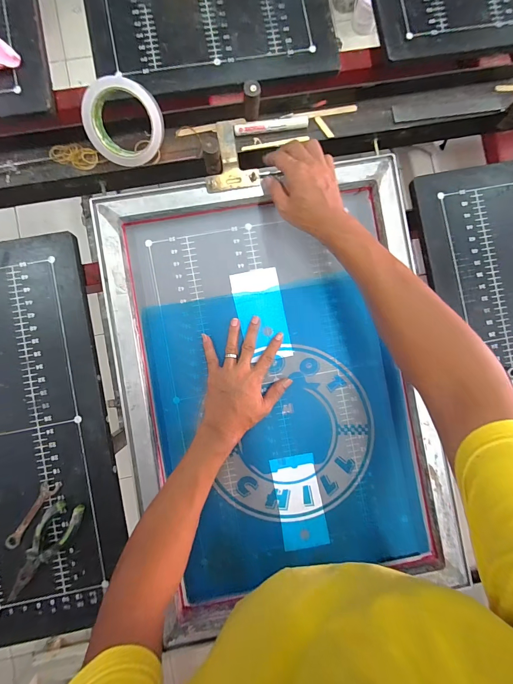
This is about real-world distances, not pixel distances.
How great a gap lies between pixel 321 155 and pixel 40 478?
61.7cm

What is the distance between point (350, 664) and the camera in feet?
0.77

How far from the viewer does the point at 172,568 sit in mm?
374

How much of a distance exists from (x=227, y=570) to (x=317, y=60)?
2.755 ft

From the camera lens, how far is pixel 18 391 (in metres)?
0.47

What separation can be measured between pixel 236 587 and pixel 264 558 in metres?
0.06

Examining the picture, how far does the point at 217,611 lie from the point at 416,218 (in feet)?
2.28

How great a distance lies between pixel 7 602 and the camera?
45.3cm

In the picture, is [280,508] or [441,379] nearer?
[441,379]

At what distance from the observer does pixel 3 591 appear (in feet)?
1.54

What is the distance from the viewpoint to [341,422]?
1.610ft

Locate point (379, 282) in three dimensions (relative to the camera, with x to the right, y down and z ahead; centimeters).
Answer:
(13.9, -6.7, 34.6)

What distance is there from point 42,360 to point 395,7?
827 mm

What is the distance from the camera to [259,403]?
17.91 inches

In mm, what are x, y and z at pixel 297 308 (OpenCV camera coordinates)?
(65, -53, 492)

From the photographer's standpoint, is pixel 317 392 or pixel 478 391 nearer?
pixel 478 391

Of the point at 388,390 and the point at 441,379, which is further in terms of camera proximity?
the point at 388,390

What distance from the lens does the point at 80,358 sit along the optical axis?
480 millimetres

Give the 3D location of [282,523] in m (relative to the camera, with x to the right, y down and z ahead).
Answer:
(0.041, 0.284, 0.482)

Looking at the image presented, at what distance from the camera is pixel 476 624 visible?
21.2 cm

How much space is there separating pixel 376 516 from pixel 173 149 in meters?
0.67
